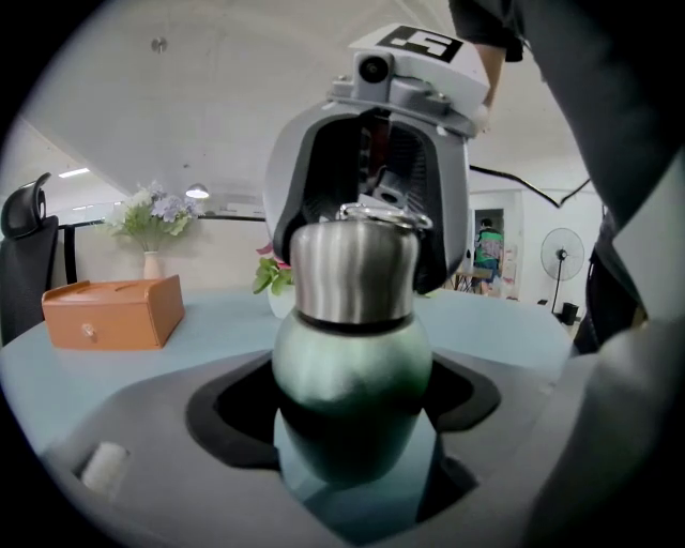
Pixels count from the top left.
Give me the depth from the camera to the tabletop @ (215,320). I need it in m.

0.251 metres

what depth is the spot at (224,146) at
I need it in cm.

250.1 centimetres

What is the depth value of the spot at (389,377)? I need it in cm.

6.1 centimetres

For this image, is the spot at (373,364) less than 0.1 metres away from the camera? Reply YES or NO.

YES

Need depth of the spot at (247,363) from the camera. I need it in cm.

7.8 centimetres

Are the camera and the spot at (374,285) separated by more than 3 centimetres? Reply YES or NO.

YES

